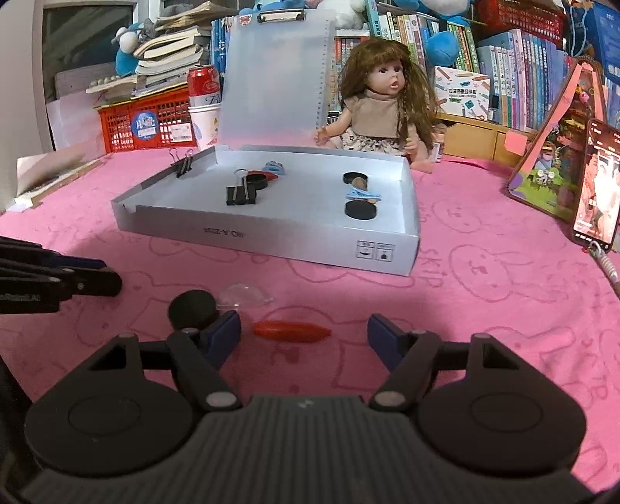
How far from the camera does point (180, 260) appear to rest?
0.229 m

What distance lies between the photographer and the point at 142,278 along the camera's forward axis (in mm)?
208

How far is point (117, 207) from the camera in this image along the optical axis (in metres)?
0.254

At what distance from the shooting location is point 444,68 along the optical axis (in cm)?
43.2

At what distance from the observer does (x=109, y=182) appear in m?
0.425

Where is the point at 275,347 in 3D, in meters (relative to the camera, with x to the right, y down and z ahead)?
(-0.018, 0.058, 0.159)

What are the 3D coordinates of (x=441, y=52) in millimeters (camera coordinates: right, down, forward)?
(253, -367, 410)

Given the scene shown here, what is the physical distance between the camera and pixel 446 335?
0.161 meters

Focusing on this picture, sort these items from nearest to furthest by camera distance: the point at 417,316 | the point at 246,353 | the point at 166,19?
1. the point at 246,353
2. the point at 417,316
3. the point at 166,19

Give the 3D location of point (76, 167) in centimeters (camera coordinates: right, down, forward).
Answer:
(-56.2, -19.4, 51.8)

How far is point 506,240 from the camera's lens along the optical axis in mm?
256

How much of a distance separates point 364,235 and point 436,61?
469mm

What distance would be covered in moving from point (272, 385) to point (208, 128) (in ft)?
1.762

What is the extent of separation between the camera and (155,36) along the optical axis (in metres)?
0.557

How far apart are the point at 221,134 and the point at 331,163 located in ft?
0.895

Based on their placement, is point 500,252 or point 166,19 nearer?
point 500,252

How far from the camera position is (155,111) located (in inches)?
23.23

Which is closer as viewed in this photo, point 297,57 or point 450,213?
point 450,213

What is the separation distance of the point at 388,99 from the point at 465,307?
0.384m

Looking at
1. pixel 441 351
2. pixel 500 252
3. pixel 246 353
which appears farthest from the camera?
pixel 500 252

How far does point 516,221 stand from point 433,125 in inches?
9.39

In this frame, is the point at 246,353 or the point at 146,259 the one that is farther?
the point at 146,259

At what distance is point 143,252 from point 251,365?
0.537ft
